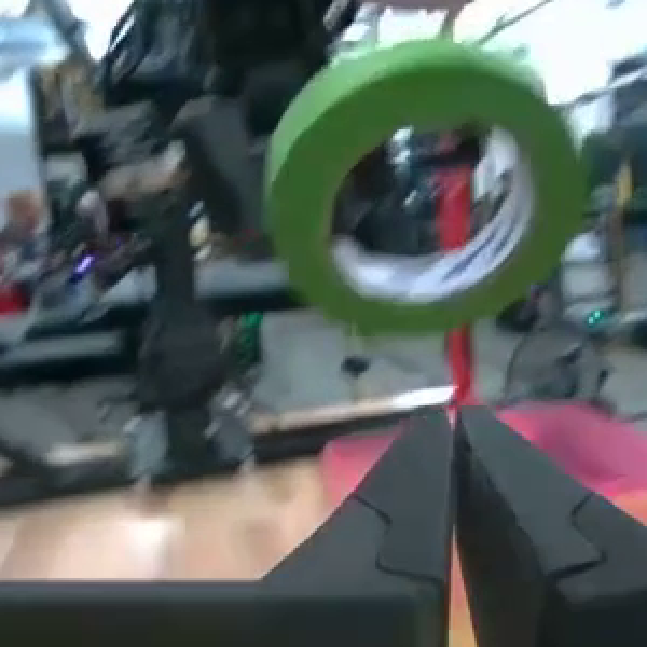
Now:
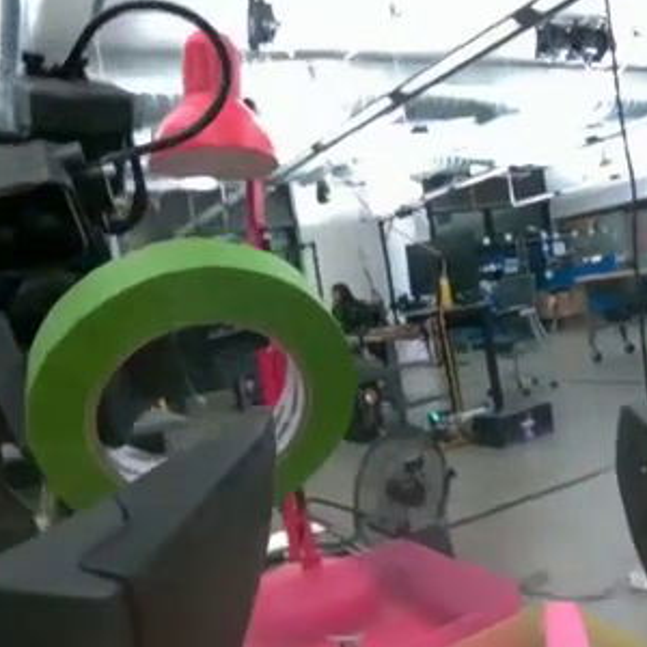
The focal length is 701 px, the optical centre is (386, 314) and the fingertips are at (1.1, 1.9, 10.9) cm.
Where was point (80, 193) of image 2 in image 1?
out of view
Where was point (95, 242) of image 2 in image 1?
[317, 42]
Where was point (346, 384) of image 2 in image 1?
[571, 200]
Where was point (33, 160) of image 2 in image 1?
out of view
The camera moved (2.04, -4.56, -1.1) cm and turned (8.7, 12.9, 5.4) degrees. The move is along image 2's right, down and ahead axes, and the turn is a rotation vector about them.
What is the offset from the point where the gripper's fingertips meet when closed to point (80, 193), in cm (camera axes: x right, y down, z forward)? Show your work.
In image 1: out of view, so can't triangulate
Depth by eye ≈ 31.9 cm
Right of the camera = (x − centre x) × depth / focal length = (80 − 386) × 31.9 / 701 = -13.9 cm
Down from the camera = (y − centre y) × depth / focal length = (193 − 314) × 31.9 / 701 = -5.5 cm
Offset = (right, down, depth) − fingertips = (-13.9, -5.5, 31.9) − (1.1, 1.9, 10.9) = (-15.0, -7.4, 21.0) cm
Between the fingers? no
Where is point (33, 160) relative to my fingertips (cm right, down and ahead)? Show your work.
In image 1: out of view, so can't triangulate
Depth by eye ≈ 30.3 cm
Right of the camera = (x − centre x) × depth / focal length = (33 − 386) × 30.3 / 701 = -15.3 cm
Down from the camera = (y − centre y) × depth / focal length = (160 − 314) × 30.3 / 701 = -6.7 cm
Offset = (right, down, depth) − fingertips = (-15.3, -6.7, 30.3) − (1.1, 1.9, 10.9) = (-16.4, -8.6, 19.4) cm
Between the fingers? no
